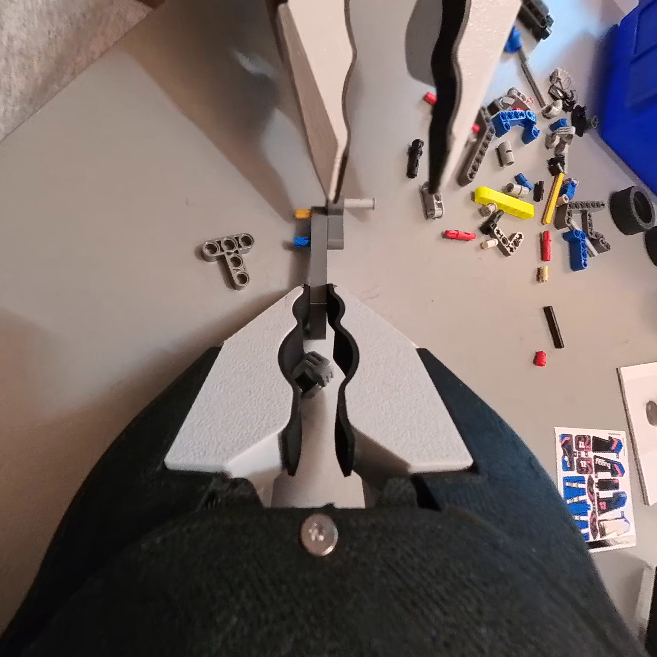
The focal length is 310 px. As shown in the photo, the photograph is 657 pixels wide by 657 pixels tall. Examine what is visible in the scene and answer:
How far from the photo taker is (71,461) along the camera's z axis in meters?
0.11

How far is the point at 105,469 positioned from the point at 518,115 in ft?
1.05

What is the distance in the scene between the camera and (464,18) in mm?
103

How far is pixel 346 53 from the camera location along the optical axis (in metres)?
0.10

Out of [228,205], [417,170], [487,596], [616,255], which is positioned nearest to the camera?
[487,596]

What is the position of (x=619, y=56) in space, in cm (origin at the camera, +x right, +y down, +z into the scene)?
(29.1, -27.4, 31.3)

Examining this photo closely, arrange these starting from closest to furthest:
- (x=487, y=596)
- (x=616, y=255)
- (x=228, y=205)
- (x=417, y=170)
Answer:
(x=487, y=596) → (x=228, y=205) → (x=417, y=170) → (x=616, y=255)

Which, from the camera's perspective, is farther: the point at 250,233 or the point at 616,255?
the point at 616,255

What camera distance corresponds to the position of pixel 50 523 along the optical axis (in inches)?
4.21

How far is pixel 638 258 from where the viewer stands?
302mm

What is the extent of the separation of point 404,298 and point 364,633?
0.515ft

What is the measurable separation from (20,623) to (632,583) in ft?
1.14

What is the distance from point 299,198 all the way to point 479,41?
0.09 m

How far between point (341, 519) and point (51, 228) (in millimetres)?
143

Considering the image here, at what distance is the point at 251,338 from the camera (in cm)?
9.7

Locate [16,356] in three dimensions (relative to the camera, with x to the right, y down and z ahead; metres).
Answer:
(-0.111, 0.010, 0.107)

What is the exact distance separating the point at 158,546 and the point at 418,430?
53mm

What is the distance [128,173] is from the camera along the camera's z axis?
0.419 ft

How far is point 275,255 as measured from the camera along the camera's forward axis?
0.15 metres

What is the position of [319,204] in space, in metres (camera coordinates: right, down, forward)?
(-0.005, -0.067, 0.166)

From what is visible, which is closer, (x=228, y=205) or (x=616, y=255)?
(x=228, y=205)

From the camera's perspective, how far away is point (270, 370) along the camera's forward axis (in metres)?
0.09

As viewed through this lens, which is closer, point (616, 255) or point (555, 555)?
point (555, 555)
